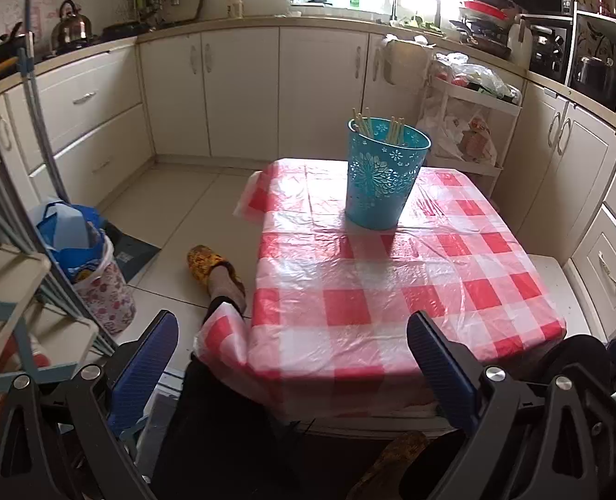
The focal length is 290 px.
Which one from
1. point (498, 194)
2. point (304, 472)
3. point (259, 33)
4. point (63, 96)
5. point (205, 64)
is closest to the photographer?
point (304, 472)

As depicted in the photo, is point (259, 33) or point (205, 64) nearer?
point (259, 33)

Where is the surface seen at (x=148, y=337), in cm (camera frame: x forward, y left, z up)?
(8.8, 5.7, -3.2)

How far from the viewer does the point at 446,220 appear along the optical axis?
51.4 cm

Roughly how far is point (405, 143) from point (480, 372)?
1.483 ft

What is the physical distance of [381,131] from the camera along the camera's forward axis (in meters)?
0.466

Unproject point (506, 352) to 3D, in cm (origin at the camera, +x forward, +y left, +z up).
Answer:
(30.0, -27.0, -14.3)

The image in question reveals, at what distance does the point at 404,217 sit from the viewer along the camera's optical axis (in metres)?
0.512

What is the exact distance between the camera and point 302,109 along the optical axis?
3.836ft

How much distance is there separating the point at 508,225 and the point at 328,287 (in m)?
1.142

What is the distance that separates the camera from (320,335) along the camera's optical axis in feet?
1.050

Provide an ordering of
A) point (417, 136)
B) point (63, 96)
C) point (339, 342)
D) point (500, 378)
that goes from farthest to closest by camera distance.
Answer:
point (63, 96), point (417, 136), point (339, 342), point (500, 378)

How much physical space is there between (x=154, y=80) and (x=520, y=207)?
1.848 metres

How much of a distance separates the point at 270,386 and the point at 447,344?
0.808ft

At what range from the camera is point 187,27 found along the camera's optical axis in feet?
3.000

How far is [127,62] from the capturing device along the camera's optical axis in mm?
956

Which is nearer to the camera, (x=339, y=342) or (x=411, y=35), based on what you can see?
(x=339, y=342)

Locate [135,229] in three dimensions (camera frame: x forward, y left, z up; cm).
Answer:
(105.9, 73.7, 8.0)

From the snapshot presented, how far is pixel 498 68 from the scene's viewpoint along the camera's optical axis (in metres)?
0.833

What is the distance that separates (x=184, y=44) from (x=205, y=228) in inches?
35.07

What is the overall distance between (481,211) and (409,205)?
0.597 feet

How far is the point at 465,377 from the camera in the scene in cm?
7.1

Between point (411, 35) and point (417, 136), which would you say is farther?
point (411, 35)
